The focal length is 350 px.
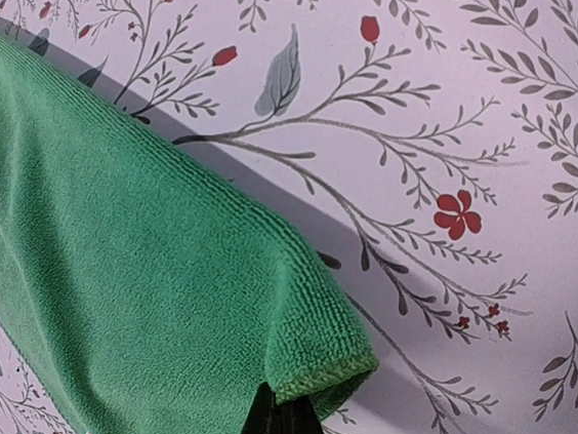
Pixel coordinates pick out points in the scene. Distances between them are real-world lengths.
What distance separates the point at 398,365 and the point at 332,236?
46 millimetres

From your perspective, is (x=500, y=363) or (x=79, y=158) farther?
(x=79, y=158)

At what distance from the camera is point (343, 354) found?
88 millimetres

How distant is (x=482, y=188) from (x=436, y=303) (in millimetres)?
37

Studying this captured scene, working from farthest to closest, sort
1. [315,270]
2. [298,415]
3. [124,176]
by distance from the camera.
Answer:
1. [124,176]
2. [315,270]
3. [298,415]

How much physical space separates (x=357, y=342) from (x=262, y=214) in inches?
1.80

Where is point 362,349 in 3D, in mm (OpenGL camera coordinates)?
(20, -35, -88)

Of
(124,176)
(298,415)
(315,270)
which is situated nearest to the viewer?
(298,415)

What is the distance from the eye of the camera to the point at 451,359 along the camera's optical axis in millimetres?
95

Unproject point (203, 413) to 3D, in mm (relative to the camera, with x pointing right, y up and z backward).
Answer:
(-31, -73, -113)

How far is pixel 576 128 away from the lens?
82 millimetres

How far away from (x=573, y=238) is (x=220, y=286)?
0.373ft

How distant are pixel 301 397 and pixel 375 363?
2.4 centimetres

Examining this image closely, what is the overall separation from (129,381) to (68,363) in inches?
1.40

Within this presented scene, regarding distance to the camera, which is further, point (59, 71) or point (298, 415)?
point (59, 71)

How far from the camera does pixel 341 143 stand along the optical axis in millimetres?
103

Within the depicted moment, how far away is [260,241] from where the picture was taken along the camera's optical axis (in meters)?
0.103

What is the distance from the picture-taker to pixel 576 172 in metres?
0.083

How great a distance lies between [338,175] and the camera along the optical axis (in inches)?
4.07

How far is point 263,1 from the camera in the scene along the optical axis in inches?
4.23

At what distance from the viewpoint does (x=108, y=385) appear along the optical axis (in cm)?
12.3

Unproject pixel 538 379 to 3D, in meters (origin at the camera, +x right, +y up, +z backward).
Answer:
(0.083, -0.053, -0.087)

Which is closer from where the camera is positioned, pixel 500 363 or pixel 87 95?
pixel 500 363
